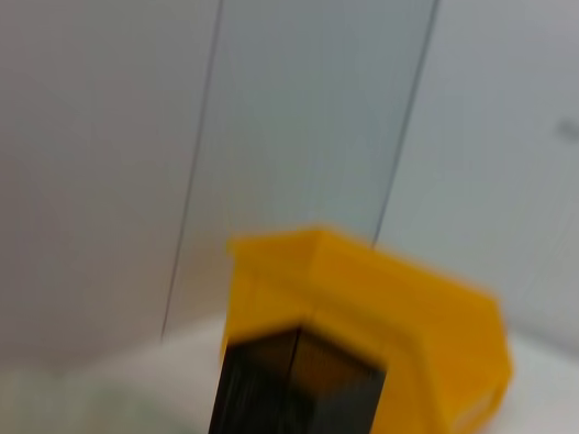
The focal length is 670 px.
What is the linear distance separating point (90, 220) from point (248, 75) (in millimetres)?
196

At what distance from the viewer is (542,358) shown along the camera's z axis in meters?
0.79

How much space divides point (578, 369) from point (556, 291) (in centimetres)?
9.4

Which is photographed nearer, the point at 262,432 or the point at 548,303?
the point at 262,432

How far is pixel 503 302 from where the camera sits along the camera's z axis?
0.85 metres

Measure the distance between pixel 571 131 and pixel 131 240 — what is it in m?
0.54

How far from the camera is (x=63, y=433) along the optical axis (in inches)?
15.69

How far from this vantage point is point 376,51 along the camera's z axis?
0.77 meters

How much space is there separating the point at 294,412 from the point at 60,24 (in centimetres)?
28.2

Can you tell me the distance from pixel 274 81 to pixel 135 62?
17.2 cm

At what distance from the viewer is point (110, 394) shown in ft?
1.34

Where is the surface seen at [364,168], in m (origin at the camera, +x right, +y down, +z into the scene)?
(0.094, -0.061, 0.842)

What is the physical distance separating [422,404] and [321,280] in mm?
213

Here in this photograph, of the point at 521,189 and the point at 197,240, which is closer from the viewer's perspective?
the point at 197,240

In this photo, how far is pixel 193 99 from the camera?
0.55 m

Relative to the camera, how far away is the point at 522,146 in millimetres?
824

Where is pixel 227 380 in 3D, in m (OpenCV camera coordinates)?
(-0.036, 0.097, 0.395)

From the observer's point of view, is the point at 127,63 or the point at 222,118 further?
the point at 222,118

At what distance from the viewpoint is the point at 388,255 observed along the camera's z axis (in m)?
0.62

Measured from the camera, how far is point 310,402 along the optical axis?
35.8 cm

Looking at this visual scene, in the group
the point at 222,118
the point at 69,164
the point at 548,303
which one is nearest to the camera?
the point at 69,164

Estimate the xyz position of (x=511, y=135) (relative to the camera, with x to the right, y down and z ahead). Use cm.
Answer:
(27.3, -10.0, 82.8)

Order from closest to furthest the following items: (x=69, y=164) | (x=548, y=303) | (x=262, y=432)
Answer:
(x=262, y=432)
(x=69, y=164)
(x=548, y=303)
